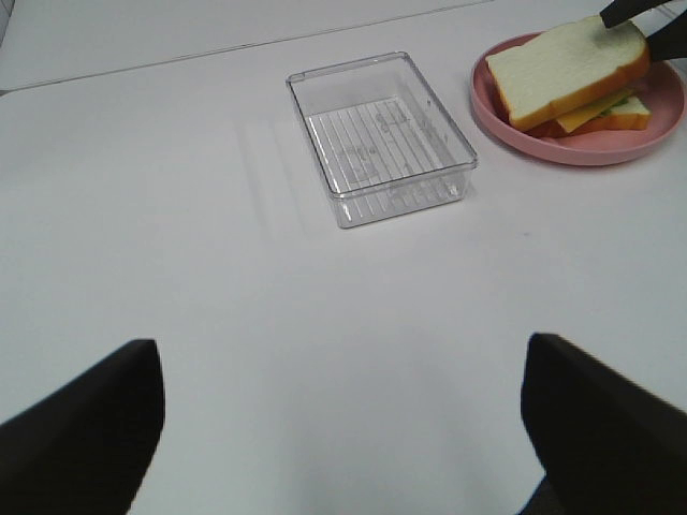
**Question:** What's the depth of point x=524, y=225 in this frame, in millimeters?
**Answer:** Around 465 millimeters.

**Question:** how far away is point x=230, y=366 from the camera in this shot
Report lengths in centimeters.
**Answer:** The depth is 39 centimeters.

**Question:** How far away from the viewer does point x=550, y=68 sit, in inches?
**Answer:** Roughly 21 inches.

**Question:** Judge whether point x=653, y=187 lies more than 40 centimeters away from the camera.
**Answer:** Yes.

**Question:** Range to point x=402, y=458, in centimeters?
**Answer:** It's 34 centimeters away.

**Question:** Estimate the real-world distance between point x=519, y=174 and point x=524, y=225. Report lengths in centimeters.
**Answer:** Just about 7 centimeters.

